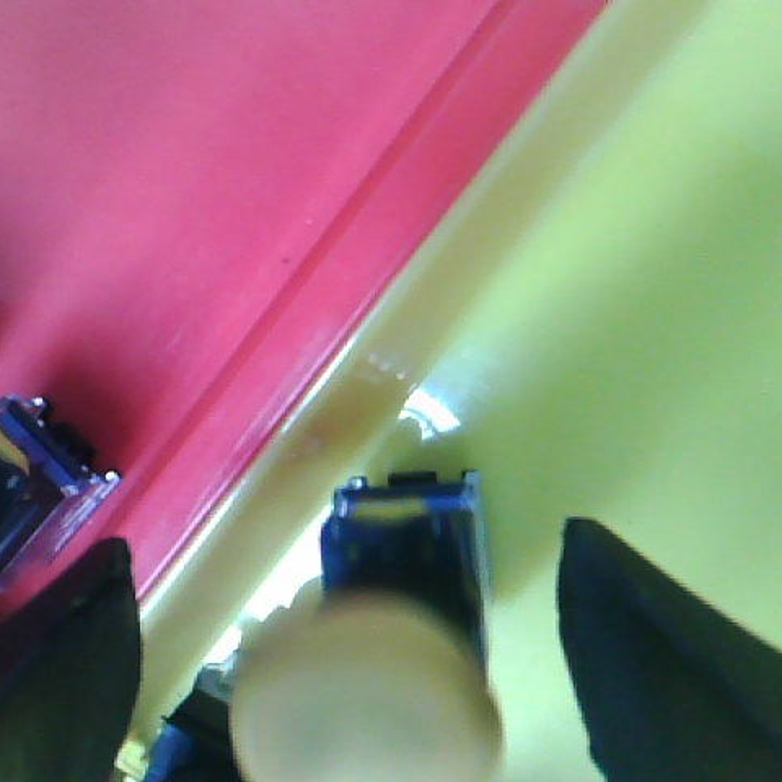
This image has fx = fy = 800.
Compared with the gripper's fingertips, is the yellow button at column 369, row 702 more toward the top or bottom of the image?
bottom
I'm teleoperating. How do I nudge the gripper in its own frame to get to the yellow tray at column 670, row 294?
right 2.7 inches, up 1.1 inches, forward 2.5 inches
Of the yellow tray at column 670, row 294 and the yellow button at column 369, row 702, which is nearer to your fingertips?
yellow button
